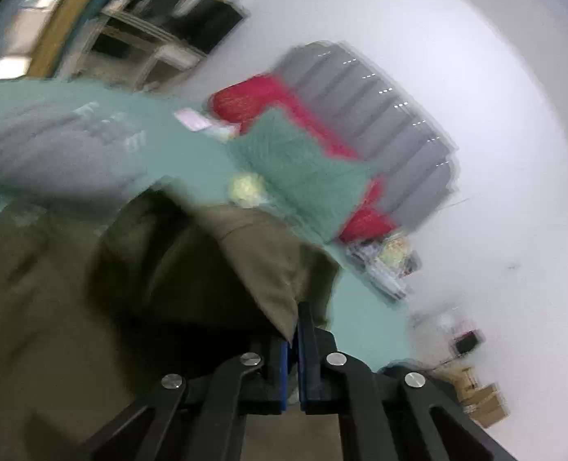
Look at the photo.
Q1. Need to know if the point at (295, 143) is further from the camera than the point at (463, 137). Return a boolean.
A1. false

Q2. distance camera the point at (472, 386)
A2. 1.080 m

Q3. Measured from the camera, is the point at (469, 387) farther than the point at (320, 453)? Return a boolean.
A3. true

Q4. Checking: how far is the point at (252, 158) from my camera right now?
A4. 1.022 m

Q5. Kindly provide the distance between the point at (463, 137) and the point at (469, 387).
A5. 1.704 m

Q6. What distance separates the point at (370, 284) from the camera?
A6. 1.026 m

